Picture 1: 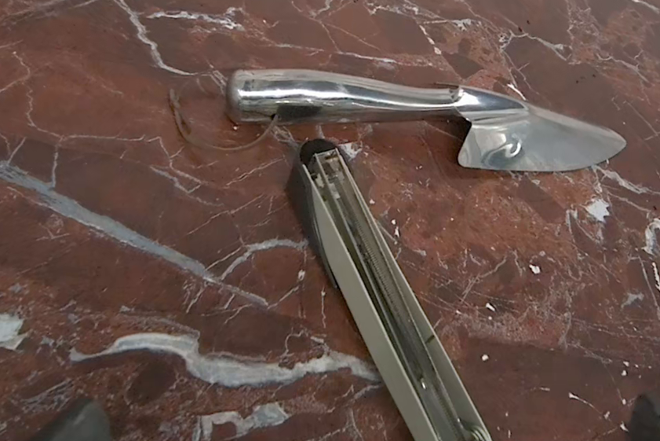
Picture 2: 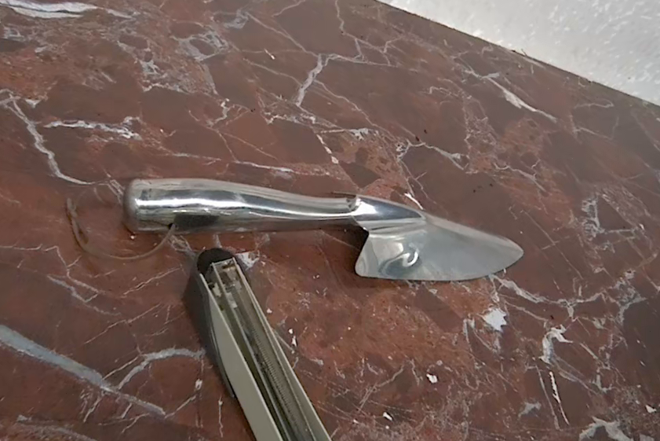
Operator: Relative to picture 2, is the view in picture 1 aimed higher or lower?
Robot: Lower.
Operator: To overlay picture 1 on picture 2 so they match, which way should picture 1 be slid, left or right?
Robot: Left.
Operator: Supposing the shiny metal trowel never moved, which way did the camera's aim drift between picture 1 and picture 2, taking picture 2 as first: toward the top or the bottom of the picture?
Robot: The bottom.
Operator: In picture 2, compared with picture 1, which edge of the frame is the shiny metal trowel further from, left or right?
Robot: Right.
